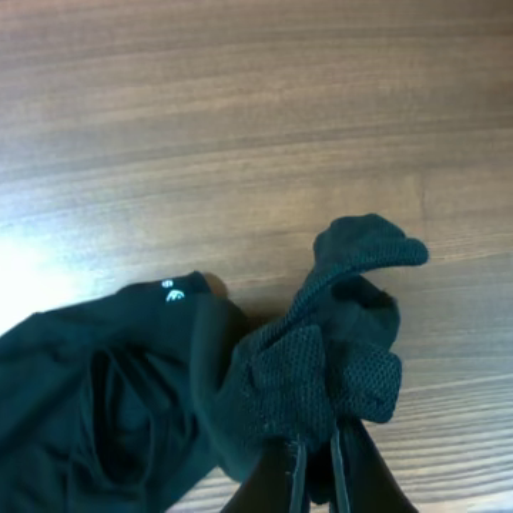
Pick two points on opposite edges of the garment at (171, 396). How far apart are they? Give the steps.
Physical span: about 19.6 cm
Endpoints: (136, 284), (197, 480)
Span in the image = sqrt((197 - 136)^2 + (480 - 284)^2) = 205 px
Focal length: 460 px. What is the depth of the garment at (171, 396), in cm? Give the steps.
Distance from the camera = focal length * physical span / span in the image = 460 * 19.6 / 205 = 44.0 cm
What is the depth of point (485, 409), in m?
0.449
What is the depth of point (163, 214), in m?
0.485
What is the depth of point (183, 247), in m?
0.478
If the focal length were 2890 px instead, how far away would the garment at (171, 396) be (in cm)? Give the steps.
Distance from the camera = focal length * physical span / span in the image = 2890 * 19.6 / 205 = 276.3 cm
